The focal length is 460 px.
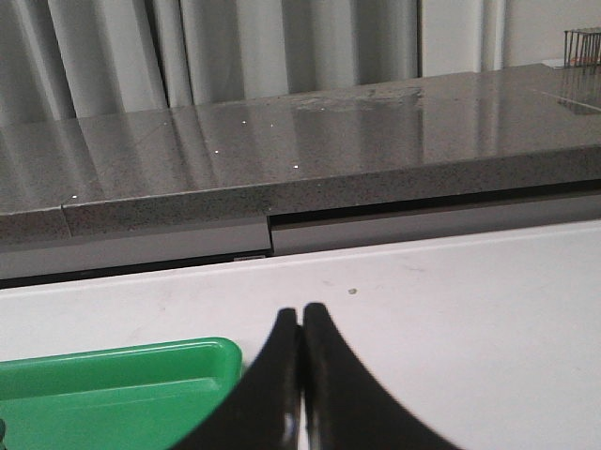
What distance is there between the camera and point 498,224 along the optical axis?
56.1 centimetres

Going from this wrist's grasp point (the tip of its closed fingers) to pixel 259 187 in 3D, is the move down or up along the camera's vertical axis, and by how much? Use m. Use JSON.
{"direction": "up", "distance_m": 0.062}

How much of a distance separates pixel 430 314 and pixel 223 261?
0.26 m

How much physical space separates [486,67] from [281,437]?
1.17 m

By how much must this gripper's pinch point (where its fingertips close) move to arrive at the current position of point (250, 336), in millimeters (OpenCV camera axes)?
(-47, 81, 313)

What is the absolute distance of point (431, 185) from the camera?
20.47 inches

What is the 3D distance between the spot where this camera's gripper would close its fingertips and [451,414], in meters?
0.26

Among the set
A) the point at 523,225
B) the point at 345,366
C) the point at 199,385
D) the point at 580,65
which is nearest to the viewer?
the point at 345,366

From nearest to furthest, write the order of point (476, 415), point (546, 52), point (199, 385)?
point (476, 415) → point (199, 385) → point (546, 52)

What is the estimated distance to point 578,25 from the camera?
103.9 cm

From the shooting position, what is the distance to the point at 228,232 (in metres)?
0.56

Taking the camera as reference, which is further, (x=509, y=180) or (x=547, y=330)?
(x=509, y=180)

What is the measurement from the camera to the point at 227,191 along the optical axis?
1.702 feet

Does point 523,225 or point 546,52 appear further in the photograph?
point 546,52

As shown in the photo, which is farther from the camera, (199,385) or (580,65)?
(580,65)

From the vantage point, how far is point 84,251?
1.846 feet

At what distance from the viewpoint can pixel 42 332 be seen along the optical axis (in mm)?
476

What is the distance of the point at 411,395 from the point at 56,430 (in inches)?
10.57

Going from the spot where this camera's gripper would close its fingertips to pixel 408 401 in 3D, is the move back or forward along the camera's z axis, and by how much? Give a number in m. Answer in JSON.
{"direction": "forward", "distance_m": 0.223}

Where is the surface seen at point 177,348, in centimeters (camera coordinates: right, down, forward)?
(-9.9, 11.2, 38.6)

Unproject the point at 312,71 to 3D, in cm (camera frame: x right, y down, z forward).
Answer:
(3.7, -35.5, 115.3)

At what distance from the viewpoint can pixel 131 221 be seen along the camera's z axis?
0.53m

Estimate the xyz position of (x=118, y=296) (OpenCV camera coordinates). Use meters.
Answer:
(-0.201, 0.093, 0.522)

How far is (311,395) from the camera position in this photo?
88 mm

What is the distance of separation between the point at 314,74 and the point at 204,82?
271 mm

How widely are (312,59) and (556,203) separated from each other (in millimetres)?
748

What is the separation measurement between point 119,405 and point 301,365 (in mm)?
340
